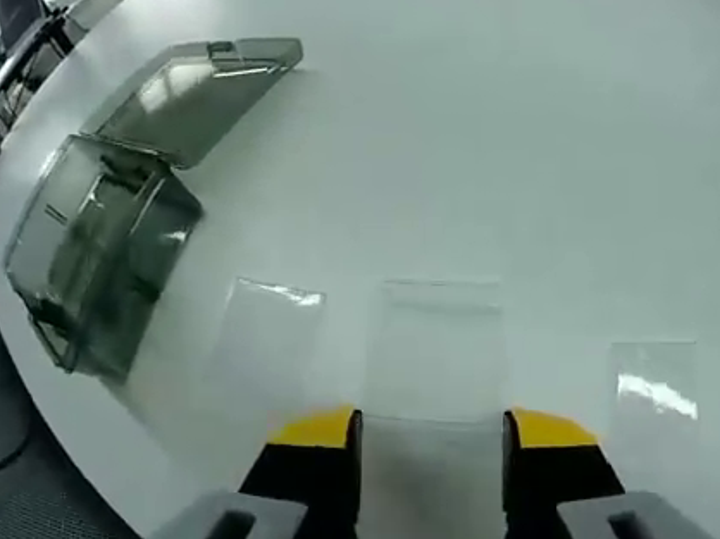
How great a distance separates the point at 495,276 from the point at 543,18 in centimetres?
23.2

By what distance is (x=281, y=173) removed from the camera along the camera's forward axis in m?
0.19

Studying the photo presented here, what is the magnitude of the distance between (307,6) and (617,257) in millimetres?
330

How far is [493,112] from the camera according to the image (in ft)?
0.59

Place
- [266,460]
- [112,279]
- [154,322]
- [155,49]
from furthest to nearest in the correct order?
1. [155,49]
2. [154,322]
3. [112,279]
4. [266,460]

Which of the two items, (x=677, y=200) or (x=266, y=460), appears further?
(x=677, y=200)

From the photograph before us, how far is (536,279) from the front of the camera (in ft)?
0.47

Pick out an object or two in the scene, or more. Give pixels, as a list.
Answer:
- clear divider sheet (434, 345)
- fixture (99, 245)

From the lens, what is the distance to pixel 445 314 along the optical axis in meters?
0.15

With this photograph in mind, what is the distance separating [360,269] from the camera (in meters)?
0.16

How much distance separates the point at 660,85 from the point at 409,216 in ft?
0.70

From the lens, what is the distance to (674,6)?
206 mm

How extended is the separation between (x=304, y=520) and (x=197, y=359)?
0.12 m

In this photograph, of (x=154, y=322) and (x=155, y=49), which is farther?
(x=155, y=49)

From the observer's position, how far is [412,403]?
13.6cm

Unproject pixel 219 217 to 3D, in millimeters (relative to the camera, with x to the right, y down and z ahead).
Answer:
(-79, -28, 192)

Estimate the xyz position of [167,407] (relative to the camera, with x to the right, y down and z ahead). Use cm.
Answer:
(-9.9, 6.9, 15.7)

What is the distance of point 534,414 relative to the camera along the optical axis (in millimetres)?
94
